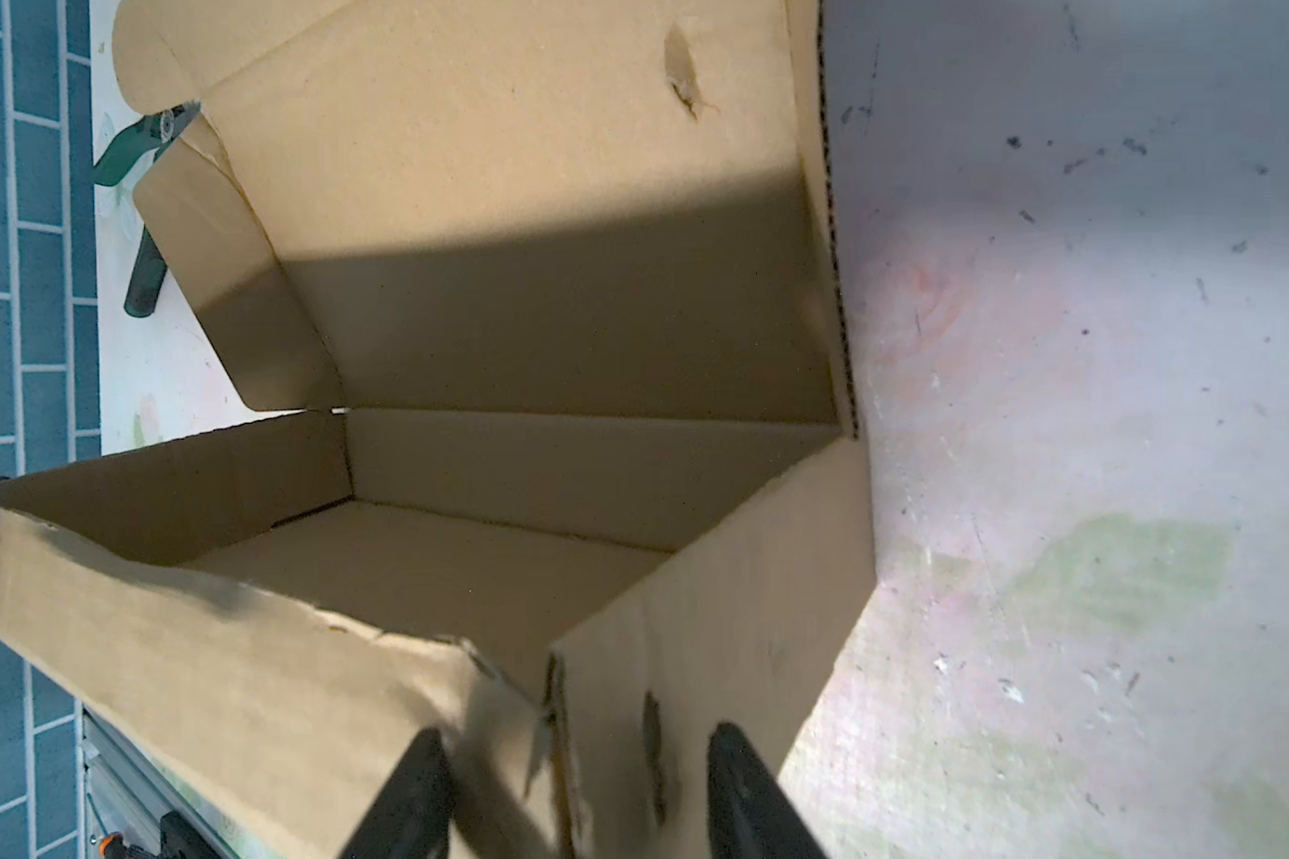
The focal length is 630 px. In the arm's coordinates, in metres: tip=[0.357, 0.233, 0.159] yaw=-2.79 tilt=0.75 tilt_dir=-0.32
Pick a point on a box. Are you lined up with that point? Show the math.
Box: at (485, 208)
Where the gripper would land, going straight down: (568, 752)
Offset right in the image ≈ -0.100 m
Offset up in the image ≈ 0.108 m
Image right, in the arm's axes = (cos(yaw), sin(yaw)) = (cos(-2.79), sin(-2.79)) = (-0.939, -0.344)
Image up, in the arm's axes = (-sin(yaw), cos(yaw)) = (0.344, -0.939)
Move = offset right × image right + offset up × image up = -0.100 × (-0.939, -0.344) + 0.108 × (0.344, -0.939) = (0.131, -0.067) m
New position = tip + move = (0.357, 0.233) + (0.131, -0.067) = (0.488, 0.166) m
Distance to move = √(0.131² + (-0.067)²) = 0.147 m
Lined up (within 0.02 m)? 0.147 ≥ 0.02, so no
